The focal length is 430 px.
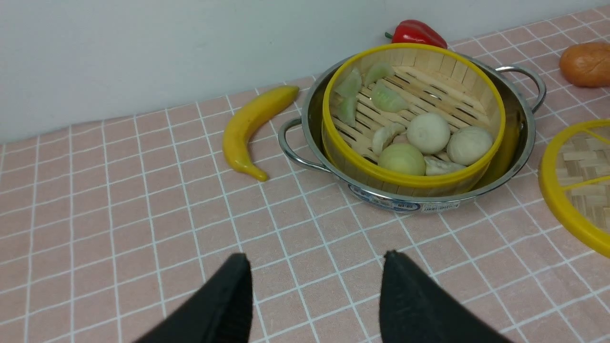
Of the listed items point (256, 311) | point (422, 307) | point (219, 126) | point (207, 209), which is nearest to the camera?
point (422, 307)

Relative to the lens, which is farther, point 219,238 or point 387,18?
point 387,18

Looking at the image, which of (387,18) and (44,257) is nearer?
(44,257)

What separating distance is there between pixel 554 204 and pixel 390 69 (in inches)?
10.60

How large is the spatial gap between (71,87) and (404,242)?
49.7cm

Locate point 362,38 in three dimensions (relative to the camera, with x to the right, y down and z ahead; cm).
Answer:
(8.7, -21.8, 67.9)

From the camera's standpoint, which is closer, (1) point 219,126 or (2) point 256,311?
(2) point 256,311

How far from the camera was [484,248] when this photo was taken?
1.583 ft

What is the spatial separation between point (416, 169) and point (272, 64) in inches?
11.92

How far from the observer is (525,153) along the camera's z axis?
0.496 meters

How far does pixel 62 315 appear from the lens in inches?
18.02

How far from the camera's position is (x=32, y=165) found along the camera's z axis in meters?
0.604

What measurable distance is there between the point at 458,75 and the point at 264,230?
325 millimetres

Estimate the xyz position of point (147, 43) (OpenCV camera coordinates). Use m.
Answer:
(-0.218, -0.182, 0.588)

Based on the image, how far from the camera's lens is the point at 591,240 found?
472 millimetres

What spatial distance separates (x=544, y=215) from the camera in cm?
50.6

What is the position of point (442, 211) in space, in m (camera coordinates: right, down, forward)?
(0.155, 0.040, 0.497)

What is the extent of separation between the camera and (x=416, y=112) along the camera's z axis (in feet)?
1.855

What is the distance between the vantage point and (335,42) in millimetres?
671

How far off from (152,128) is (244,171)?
0.175 m

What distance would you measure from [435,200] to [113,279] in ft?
1.193

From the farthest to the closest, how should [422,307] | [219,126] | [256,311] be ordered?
[219,126], [256,311], [422,307]

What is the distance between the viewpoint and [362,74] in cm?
59.5
